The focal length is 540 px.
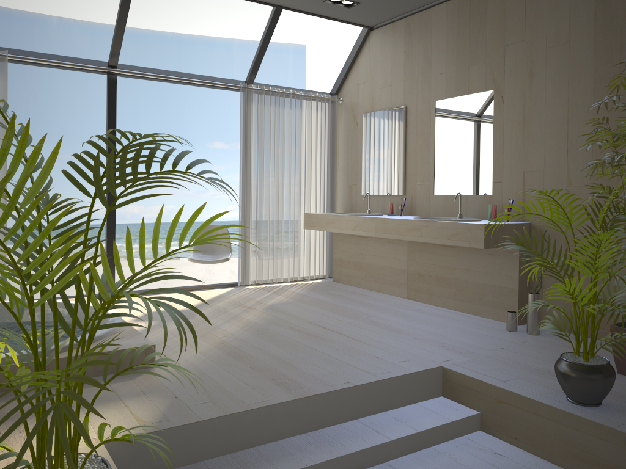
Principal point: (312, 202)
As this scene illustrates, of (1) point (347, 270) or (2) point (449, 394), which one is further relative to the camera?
(1) point (347, 270)

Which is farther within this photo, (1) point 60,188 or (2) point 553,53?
(1) point 60,188

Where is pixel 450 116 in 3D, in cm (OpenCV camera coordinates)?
(122, -76, 482)

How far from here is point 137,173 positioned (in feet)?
4.84

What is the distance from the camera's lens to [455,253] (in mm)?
4578

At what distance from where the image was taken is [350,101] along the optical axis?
6046mm

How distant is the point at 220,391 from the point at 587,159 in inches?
113

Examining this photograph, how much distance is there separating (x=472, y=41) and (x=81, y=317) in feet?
12.5

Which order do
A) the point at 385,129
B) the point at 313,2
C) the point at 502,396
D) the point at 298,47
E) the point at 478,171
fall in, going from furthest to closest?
the point at 298,47
the point at 385,129
the point at 313,2
the point at 478,171
the point at 502,396

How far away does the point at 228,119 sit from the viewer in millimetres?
15801

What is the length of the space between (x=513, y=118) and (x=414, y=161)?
113 cm

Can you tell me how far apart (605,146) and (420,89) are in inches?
83.7

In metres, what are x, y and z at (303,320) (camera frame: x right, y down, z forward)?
(-0.07, 0.91, 4.16)

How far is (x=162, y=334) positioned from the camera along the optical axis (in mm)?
3693

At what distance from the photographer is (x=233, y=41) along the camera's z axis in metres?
15.8

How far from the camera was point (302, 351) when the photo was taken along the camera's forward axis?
3.33 meters

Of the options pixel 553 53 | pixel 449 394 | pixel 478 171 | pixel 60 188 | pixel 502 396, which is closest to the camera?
pixel 502 396

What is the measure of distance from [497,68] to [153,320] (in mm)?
3369

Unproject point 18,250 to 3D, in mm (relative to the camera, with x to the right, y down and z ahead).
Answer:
(-7406, 1209, 13616)

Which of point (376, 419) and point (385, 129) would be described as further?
point (385, 129)

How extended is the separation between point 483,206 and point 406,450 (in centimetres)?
246

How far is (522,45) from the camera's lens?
4.20 meters

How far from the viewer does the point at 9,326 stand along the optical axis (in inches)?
149
